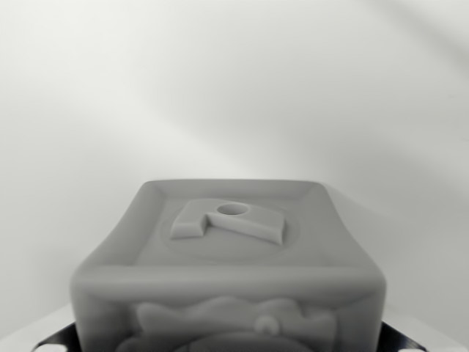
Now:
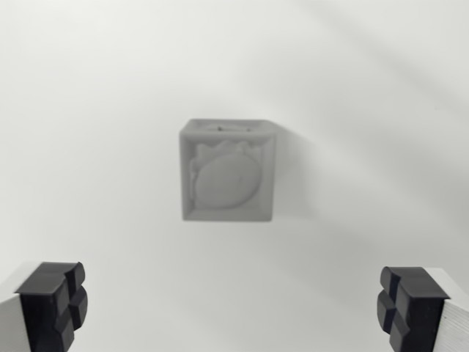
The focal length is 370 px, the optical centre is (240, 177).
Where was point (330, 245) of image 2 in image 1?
out of view
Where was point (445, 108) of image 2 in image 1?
out of view
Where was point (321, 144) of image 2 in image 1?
[438, 234]
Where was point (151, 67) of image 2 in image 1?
[45, 65]
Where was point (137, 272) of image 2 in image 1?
out of view
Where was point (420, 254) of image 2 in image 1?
out of view
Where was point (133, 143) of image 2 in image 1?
[18, 233]
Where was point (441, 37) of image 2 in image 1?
out of view
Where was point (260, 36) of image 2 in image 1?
out of view
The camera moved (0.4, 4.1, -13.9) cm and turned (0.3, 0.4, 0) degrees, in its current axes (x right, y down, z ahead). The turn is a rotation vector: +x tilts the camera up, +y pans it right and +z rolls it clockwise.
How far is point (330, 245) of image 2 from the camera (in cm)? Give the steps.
Same point in image 1: out of view, so can't triangulate
Estimated depth ≈ 27.6 cm
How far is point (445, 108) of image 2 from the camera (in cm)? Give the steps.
Same point in image 1: out of view, so can't triangulate
Estimated depth ≈ 24.8 cm
